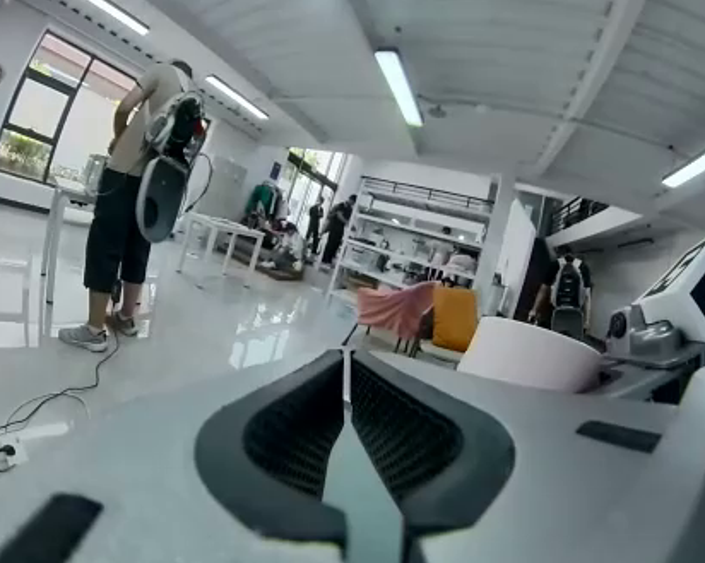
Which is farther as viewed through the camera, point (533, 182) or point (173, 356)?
point (533, 182)

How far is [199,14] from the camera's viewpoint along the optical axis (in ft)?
5.19

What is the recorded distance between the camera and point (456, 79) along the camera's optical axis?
6.664 feet

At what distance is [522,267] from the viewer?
5080 millimetres

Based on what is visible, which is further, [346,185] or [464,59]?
[346,185]

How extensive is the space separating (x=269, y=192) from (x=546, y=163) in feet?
15.17

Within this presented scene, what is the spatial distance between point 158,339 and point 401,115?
11.983ft

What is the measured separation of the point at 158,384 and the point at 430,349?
1.72 m

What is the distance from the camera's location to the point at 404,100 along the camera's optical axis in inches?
84.83

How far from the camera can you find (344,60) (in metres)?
2.16

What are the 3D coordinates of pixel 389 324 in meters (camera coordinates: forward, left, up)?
(2.459, -0.343, -0.406)

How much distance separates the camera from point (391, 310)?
2.44 metres

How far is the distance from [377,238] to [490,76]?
2602 mm

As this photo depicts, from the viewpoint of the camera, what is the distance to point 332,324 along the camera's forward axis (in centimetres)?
305.0

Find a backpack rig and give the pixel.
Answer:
(142, 202)

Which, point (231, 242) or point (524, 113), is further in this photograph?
point (231, 242)

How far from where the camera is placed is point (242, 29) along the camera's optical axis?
6.027ft

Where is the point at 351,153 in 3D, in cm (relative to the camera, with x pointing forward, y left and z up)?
(423.2, 0.6, 228.0)
